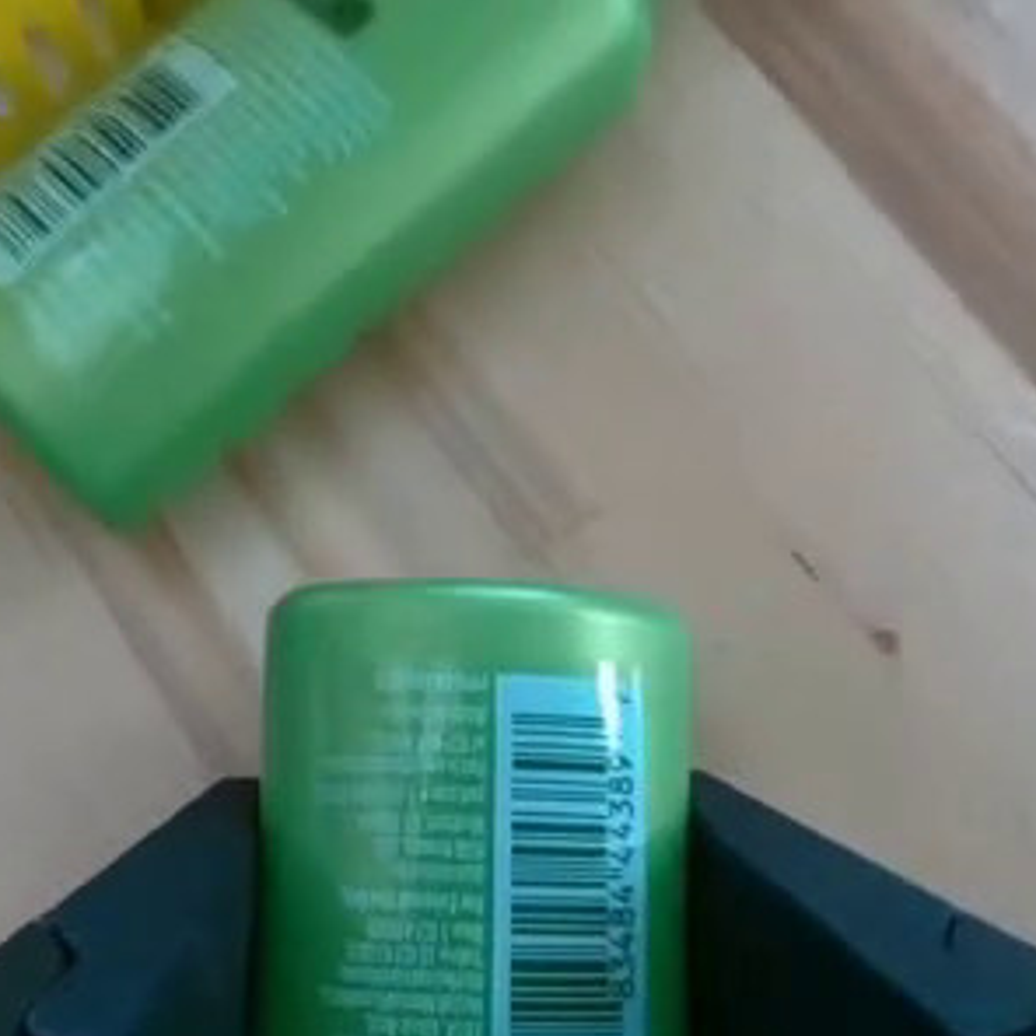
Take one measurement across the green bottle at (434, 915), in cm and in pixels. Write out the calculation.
Real size: about 3.2 cm
Opposite edges: (262, 914), (682, 917)
Size in pixels = sqrt((682 - 262)^2 + (917 - 914)^2) = 420 px
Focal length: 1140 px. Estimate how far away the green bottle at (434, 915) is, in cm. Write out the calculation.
Depth = focal length * real size / size in pixels = 1140 * 3.2 / 420 = 8.7 cm
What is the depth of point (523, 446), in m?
0.127
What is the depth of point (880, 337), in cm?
12.5
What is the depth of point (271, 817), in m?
0.089
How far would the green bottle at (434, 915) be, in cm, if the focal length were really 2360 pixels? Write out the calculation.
Depth = focal length * real size / size in pixels = 2360 * 3.2 / 420 = 18.0 cm
